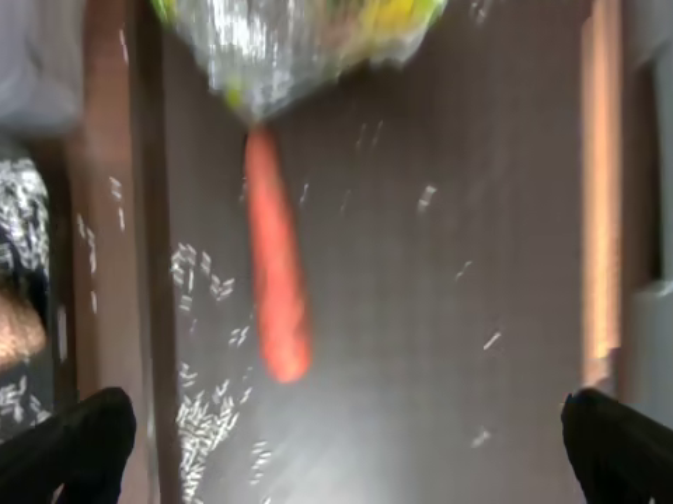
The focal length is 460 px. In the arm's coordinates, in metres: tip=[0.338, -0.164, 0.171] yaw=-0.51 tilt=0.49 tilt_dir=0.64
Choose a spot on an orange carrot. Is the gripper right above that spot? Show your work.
Orange carrot: pixel (275, 266)
Going straight down, the gripper lands at: (292, 312)
Error right in the image ≈ -0.008 m
Error up in the image ≈ 0.024 m
Image right, in the arm's axes = (cos(yaw), sin(yaw)) = (cos(-0.51), sin(-0.51)) = (0.873, -0.488)
Image up, in the arm's axes = (-sin(yaw), cos(yaw)) = (0.488, 0.873)
Move = error right · image right + error up · image up = -0.008 · (0.873, -0.488) + 0.024 · (0.488, 0.873) = (0.005, 0.025) m
Goal = tip + move = (0.338, -0.164) + (0.005, 0.025) = (0.343, -0.139) m
Length of the move = √(0.005² + 0.025²) = 0.025 m
Lined up (within 0.02 m)? 0.025 ≥ 0.02, so no
